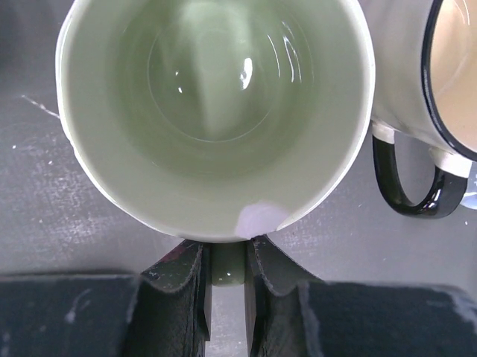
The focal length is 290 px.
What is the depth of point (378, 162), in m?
0.16
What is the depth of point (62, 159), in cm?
17.5
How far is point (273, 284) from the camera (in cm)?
6.7
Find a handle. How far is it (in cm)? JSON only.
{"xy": [444, 196], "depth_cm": 12.1}
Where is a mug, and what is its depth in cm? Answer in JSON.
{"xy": [216, 115], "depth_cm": 16.2}
